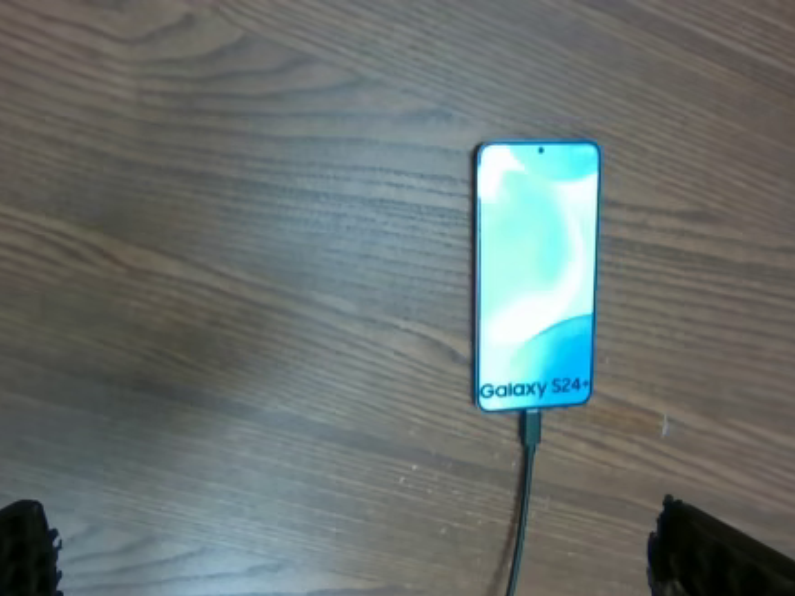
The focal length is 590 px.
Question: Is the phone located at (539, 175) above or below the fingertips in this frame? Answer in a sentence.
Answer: The phone located at (539, 175) appears above the fingertips in the frame.

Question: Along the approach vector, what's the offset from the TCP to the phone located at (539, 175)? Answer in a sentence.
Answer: Looking down the gripper's axis, the fingertips are behind the phone located at (539, 175) by 26.8 cm.

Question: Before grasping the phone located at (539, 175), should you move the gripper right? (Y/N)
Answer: Y

